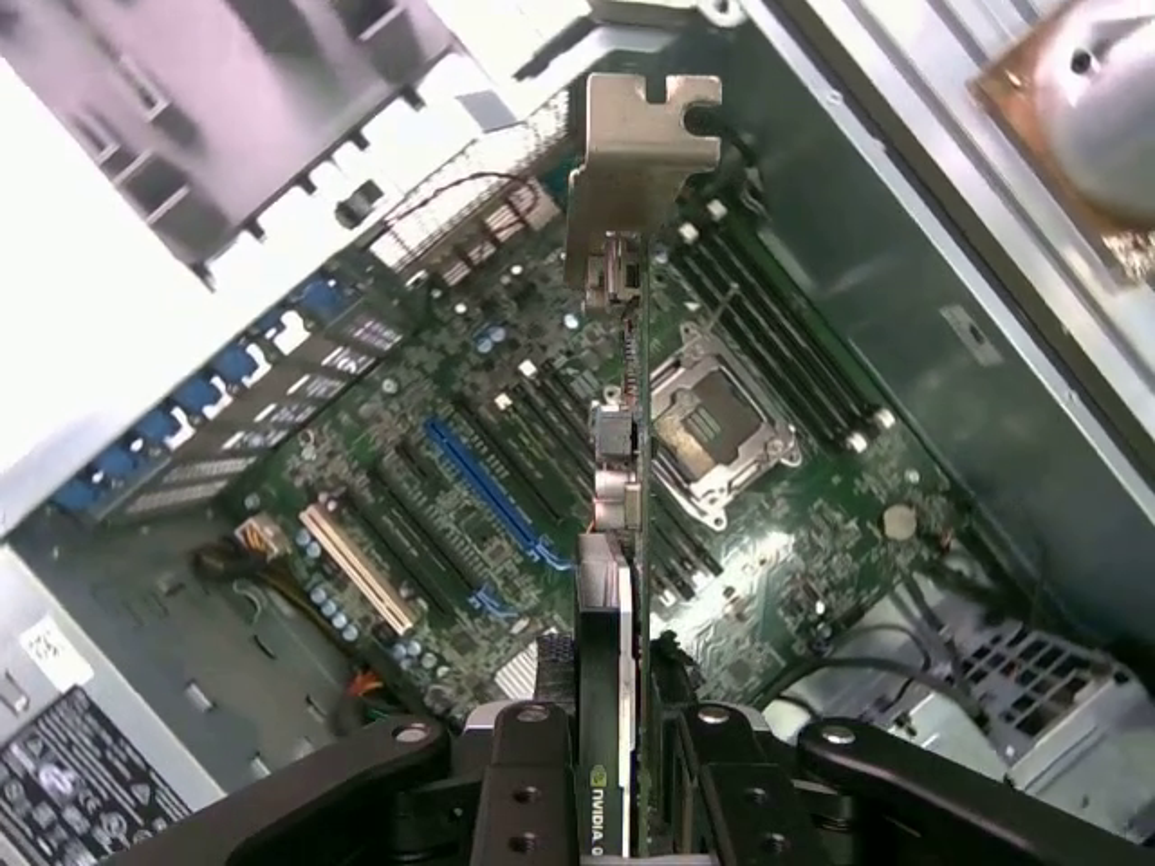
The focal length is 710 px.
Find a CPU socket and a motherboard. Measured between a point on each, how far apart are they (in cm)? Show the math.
CPU socket: pixel (719, 441), depth ≈ 39.8 cm
Motherboard: pixel (423, 509), depth ≈ 39.8 cm
Gap across the image ≈ 17.0 cm
Depth gap = 39.8 − 39.8 = 0.0 cm
Distance = √(gap across the image² + depth gap²) = √(17.0² + 0.0²) = 17.0 cm
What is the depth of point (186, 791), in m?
0.252
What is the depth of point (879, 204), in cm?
26.6
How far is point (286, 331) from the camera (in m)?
0.288
